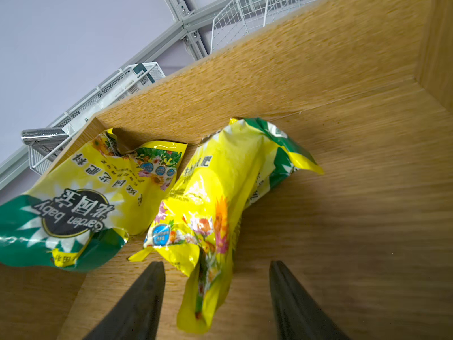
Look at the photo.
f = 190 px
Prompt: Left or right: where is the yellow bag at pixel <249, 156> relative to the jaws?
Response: Right

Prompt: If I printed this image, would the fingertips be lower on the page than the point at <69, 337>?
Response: No

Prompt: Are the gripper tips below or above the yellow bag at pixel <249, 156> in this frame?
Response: Below

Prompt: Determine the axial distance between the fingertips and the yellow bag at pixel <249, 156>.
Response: Approx. 37 millimetres

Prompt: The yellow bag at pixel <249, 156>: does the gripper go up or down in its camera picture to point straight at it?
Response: Up

